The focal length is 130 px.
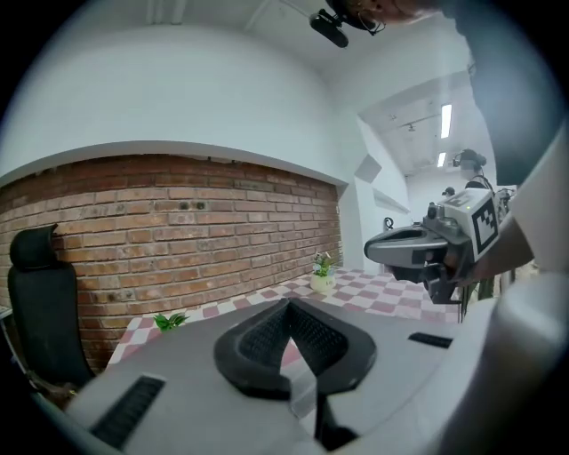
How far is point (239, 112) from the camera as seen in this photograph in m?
0.516

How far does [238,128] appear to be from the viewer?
0.516 meters

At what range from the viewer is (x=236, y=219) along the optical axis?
0.637 m

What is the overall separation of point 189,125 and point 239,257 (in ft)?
2.068

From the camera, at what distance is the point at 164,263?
43.3 centimetres

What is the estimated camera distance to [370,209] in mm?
1156

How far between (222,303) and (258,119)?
36.37 inches

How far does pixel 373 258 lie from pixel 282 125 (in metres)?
0.846

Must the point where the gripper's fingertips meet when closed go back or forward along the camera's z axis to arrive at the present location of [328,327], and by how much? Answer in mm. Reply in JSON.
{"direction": "back", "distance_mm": 51}

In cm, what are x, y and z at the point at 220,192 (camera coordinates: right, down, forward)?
(-32.6, -18.5, 59.5)

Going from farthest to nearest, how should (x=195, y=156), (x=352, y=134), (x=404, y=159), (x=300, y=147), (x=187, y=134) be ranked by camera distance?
(x=404, y=159) → (x=352, y=134) → (x=300, y=147) → (x=195, y=156) → (x=187, y=134)

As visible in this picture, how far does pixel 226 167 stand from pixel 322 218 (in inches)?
29.51

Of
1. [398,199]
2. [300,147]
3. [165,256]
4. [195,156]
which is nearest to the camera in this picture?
[165,256]

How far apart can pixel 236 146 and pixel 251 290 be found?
2.282ft

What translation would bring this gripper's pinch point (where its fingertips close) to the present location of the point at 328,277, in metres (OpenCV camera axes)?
(0.184, 0.169, 0.490)

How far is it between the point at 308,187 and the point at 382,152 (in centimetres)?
242.8

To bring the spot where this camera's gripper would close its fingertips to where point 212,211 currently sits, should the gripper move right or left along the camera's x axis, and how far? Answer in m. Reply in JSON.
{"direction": "left", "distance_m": 0.354}

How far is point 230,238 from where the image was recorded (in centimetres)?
61.5

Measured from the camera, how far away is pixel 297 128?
29.24 inches

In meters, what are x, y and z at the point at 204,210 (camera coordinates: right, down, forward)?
(-0.375, -0.093, 0.550)

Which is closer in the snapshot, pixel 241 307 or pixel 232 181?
pixel 241 307

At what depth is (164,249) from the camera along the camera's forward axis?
437 mm

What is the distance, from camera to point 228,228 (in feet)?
2.013

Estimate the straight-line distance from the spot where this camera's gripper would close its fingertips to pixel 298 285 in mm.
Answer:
641

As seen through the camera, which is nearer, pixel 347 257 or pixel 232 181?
pixel 232 181

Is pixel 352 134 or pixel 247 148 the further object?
pixel 352 134

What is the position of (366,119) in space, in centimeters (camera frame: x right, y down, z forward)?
(80.7, -113.9, 101.9)
